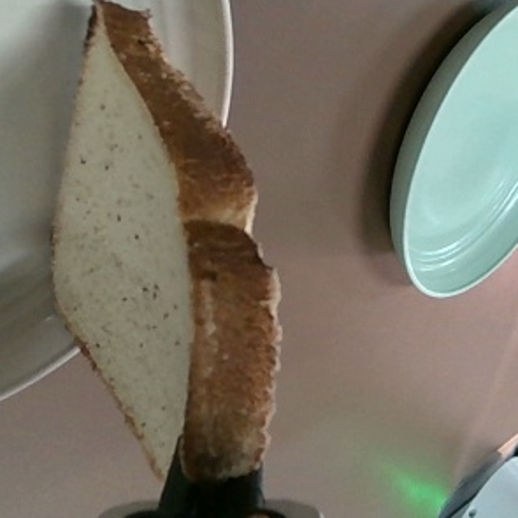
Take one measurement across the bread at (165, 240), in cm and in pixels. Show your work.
True size ≈ 10.2 cm
Edge pixels: (165, 60), (165, 471)
Size in pixels = 471 − 60 = 411 px
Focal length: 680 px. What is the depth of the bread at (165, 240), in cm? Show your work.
Distance = focal length × true size / size in pixels = 680 × 10.2 / 411 = 16.9 cm
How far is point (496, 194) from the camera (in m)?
0.472
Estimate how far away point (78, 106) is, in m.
0.189
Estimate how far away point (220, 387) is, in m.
0.127
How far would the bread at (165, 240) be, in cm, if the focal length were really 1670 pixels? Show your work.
Distance = focal length × true size / size in pixels = 1670 × 10.2 / 411 = 41.4 cm
